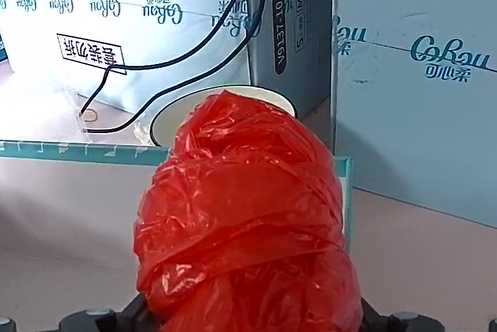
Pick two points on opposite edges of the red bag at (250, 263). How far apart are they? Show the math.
Actual size ≈ 5.0 cm
Edges: (140, 260), (352, 267)
Size in the image = √((352 - 140)² + (267 - 260)²) = 212 px
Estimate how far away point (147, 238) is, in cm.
11.3
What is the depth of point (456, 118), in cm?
30.4
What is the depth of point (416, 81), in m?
0.302
